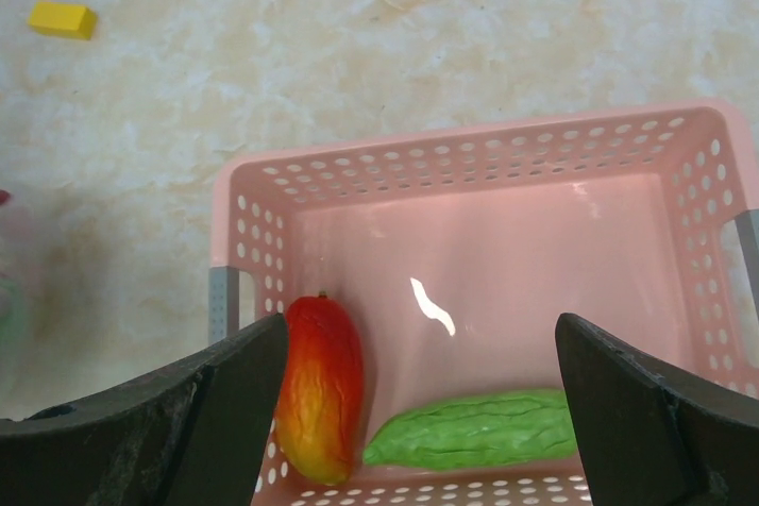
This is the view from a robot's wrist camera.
Prompt: If a crop mistakenly cut the yellow block near (x=68, y=27) out of the photo, which half was removed, right or left?
Response: left

Prompt: Would the centre of the photo get closer to the yellow block near (x=68, y=27) if the yellow block near (x=68, y=27) were nudged slightly leftward?
Response: no

